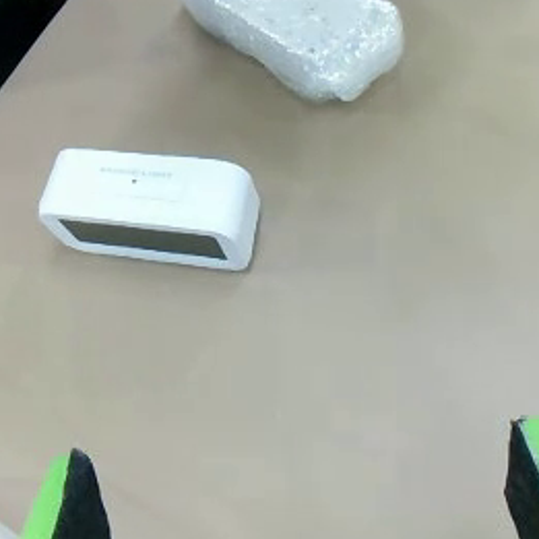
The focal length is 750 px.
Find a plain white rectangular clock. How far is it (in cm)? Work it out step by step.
Pixel: (147, 207)
Edges: (43, 192), (256, 219)
Size in pixels = √((256 - 43)² + (219 - 192)²) = 215 px
Actual size ≈ 13.8 cm
Distance = focal length · actual size / size in pixels = 750 · 13.8 / 215 = 48.1 cm
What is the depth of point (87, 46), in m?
0.593
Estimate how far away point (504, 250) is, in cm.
47.6
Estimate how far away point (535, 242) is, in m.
0.474
